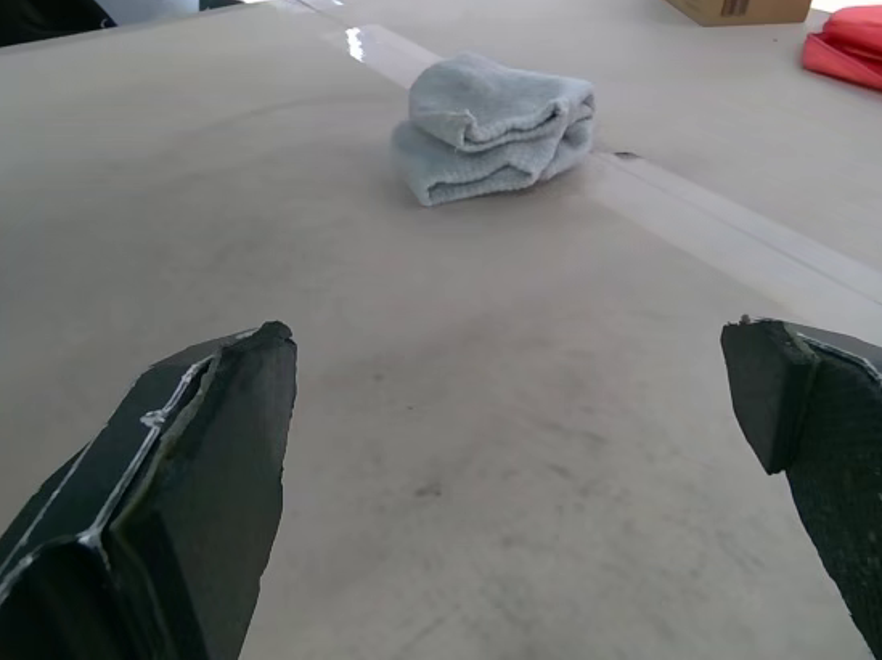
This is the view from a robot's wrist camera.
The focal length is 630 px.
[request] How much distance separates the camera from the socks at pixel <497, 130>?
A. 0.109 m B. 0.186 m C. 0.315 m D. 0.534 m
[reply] C
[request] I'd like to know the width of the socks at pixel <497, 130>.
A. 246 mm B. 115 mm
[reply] B
